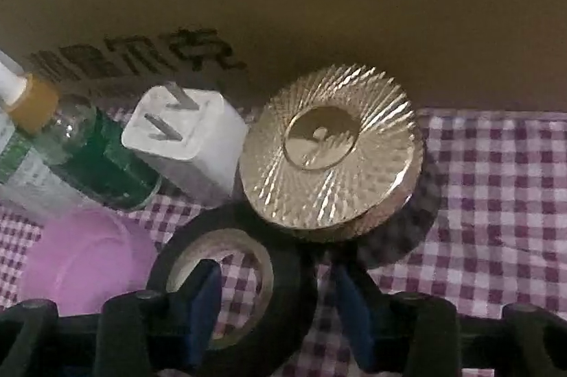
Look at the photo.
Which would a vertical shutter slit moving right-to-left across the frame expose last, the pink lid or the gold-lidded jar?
the pink lid

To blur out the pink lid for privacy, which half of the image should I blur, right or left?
left

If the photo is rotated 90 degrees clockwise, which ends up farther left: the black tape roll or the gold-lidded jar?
the black tape roll

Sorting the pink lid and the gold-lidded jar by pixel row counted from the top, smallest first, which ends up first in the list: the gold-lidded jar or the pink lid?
the gold-lidded jar

